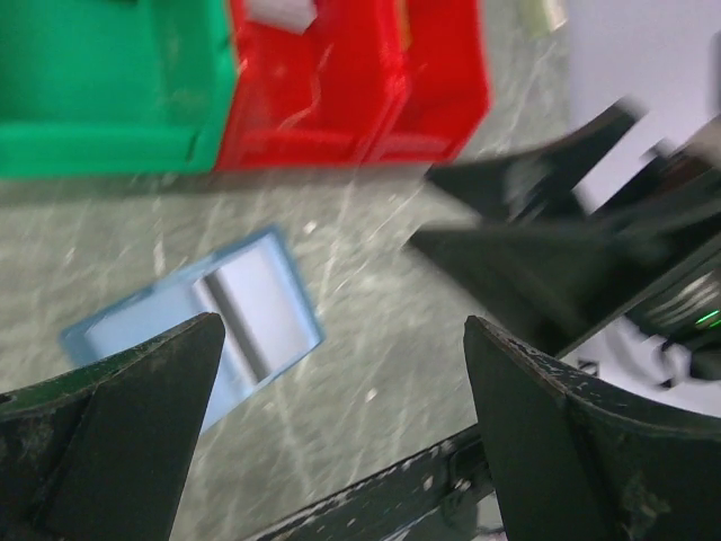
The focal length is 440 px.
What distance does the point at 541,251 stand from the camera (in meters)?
0.178

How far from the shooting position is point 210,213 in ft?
0.987

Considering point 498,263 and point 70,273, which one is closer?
point 498,263

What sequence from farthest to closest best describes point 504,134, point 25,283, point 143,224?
point 504,134, point 143,224, point 25,283

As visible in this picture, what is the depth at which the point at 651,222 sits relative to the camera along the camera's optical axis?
154mm

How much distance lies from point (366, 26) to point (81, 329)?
267 millimetres

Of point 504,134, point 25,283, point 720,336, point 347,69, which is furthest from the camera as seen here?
point 504,134

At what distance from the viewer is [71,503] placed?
2.92 inches

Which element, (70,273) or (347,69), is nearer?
(70,273)

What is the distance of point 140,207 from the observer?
272mm

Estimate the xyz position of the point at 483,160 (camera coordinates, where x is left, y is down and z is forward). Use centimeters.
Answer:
(-7.4, -6.7, 26.3)

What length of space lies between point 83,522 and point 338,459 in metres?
0.317

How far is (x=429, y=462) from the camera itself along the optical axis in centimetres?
44.7

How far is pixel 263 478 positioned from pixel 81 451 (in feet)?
0.915

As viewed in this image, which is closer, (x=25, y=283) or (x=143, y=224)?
(x=25, y=283)

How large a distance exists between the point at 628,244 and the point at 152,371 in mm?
163

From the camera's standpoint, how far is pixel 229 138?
257mm

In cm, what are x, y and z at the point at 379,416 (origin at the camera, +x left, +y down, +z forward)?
(-1.8, 13.1, 40.3)

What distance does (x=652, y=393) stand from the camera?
658mm

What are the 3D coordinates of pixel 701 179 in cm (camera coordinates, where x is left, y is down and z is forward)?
(-12.3, -3.4, 15.7)

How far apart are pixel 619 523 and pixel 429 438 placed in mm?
404

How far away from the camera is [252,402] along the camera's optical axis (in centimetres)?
32.1

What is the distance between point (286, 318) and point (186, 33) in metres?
0.192
